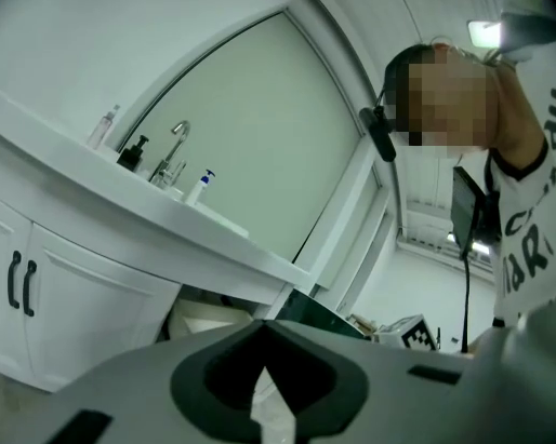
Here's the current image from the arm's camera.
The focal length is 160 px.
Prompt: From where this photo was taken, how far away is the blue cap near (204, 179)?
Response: 613mm.

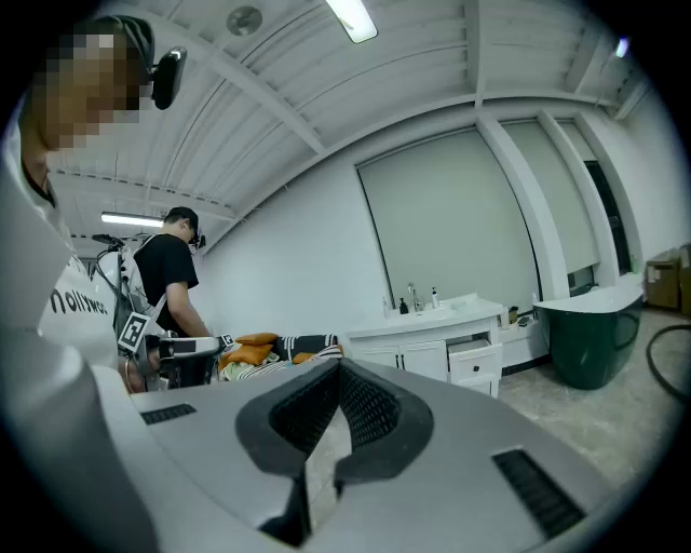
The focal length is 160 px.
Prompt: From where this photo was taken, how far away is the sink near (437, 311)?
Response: 1124mm.

